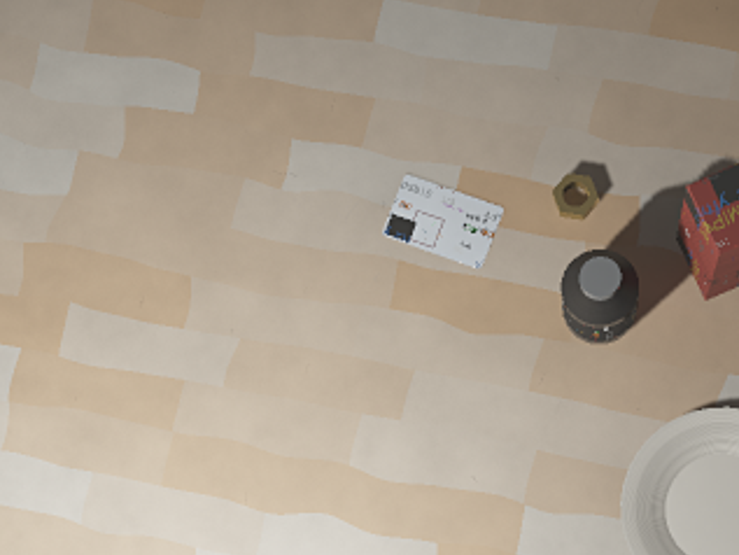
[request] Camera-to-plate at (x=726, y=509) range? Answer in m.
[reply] Around 1.47 m
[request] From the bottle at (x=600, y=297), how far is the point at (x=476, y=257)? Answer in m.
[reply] Around 0.16 m
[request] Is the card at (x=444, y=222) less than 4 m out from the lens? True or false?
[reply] True
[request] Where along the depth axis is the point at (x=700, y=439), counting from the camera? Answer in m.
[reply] Around 1.48 m
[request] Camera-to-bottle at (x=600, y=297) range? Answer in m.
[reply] Around 1.40 m
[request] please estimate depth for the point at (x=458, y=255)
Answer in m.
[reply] Around 1.54 m
